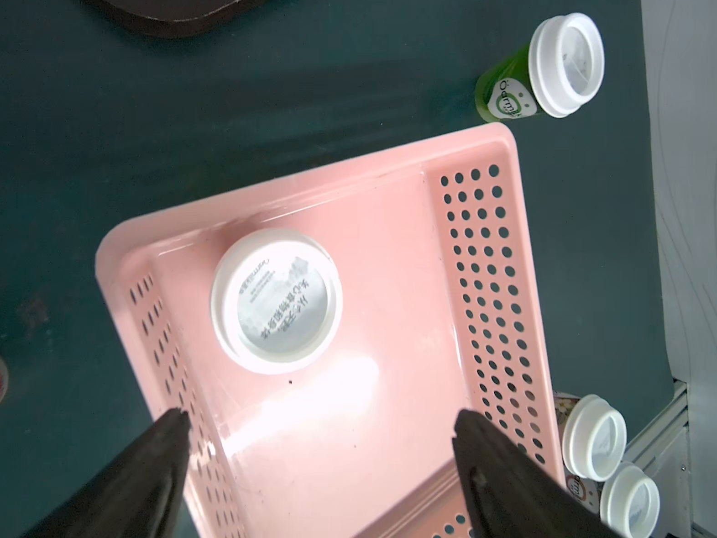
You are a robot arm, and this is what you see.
1. In the robot's wrist image, does the tool tip move up or down to aim at the pink basket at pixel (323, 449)?
down
2. offset fingertips→the white-lidded yogurt cup at pixel (278, 295), gripper frame, all three axes
left by 2.3 centimeters, then up by 0.0 centimeters, then forward by 7.0 centimeters
3. Along the line the hand is pointing, how far ahead of the fingertips does the pink basket lie?
roughly 9.6 centimeters
